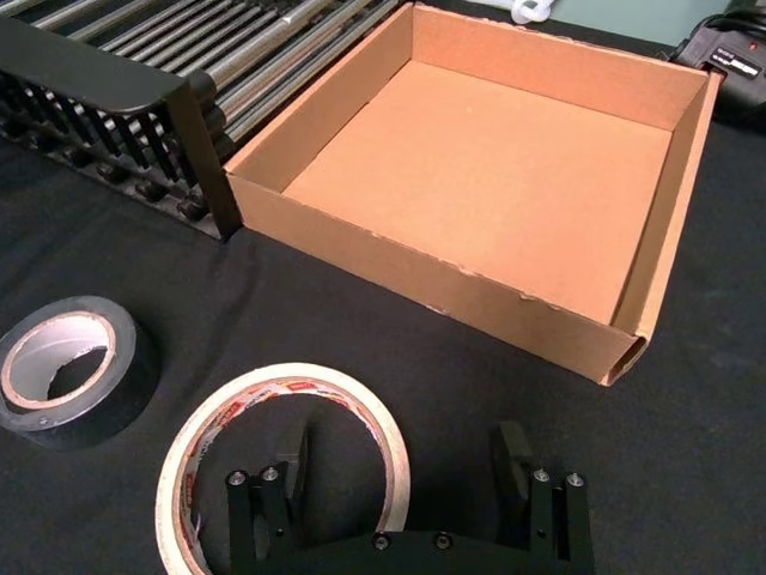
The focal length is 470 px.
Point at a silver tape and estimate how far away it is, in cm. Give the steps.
Pixel: (126, 355)
Edges: (80, 296), (80, 448)
Span in pixels = 448 - 296 = 152 px
Actual span ≈ 6.3 cm
Distance from the camera = focal length × actual span / span in pixels = 470 × 6.3 / 152 = 19.5 cm
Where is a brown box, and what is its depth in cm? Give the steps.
Pixel: (431, 286)
Edges: (268, 125), (680, 234)
Span in pixels = √((680 - 268)² + (234 - 125)²) = 426 px
Actual span ≈ 19.9 cm
Distance from the camera = focal length × actual span / span in pixels = 470 × 19.9 / 426 = 22.0 cm
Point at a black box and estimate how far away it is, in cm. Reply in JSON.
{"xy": [111, 80], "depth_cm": 18.6}
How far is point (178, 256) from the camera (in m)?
0.246
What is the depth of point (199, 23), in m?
0.379
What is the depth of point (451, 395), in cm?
19.6
